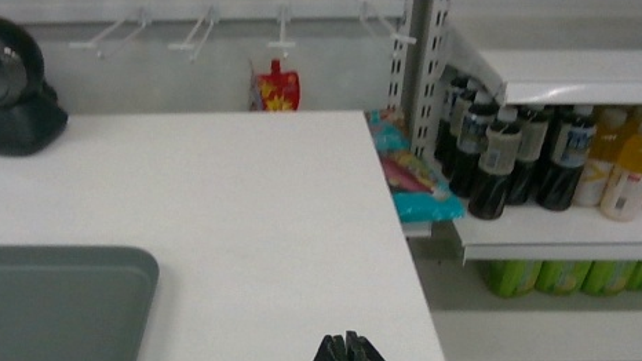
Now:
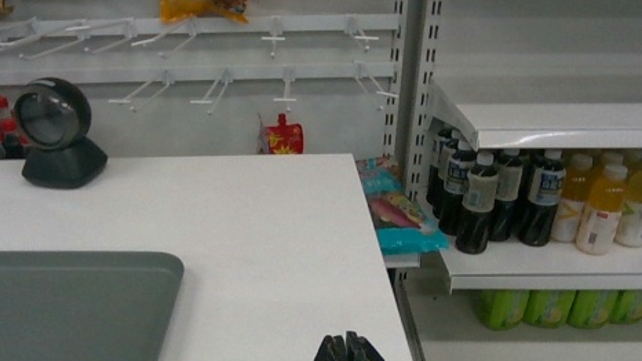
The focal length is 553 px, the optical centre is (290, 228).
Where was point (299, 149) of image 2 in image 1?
[295, 101]
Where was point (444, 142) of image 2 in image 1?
[458, 93]
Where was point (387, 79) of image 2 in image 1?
[396, 19]
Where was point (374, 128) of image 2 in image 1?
[379, 76]
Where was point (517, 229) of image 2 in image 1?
[536, 191]
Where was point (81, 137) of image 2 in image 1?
[32, 91]
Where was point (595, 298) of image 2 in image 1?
[614, 266]
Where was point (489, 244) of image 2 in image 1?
[506, 209]
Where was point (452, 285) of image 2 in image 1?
[465, 256]
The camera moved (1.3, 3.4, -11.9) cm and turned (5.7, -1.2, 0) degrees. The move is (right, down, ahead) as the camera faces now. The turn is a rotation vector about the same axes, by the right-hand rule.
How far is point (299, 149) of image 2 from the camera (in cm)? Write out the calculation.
In image 1: (295, 101)
Lens distortion: small
Corrected for the turn = (295, 101) rotated by (-5.7, 1.2, 0) degrees = (306, 158)
Parallax in y = 158 - 149 = 9 px, too small to triangulate
Depth ≈ 120.9 cm
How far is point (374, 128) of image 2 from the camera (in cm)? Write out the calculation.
In image 1: (379, 76)
Lens distortion: small
Corrected for the turn = (379, 76) rotated by (-5.7, 1.2, 0) degrees = (389, 133)
Parallax in x = 389 - 374 = 15 px
Pixels from centre = 389 - 290 = 99 px
Depth = (focal length * move right - pixels from centre * move ahead) / parallax = (553 * 1.3 - 99 * (-11.9)) / 15 = (718.9 - (-1178.1)) / 15 = 1897 / 15 = 126.5 cm
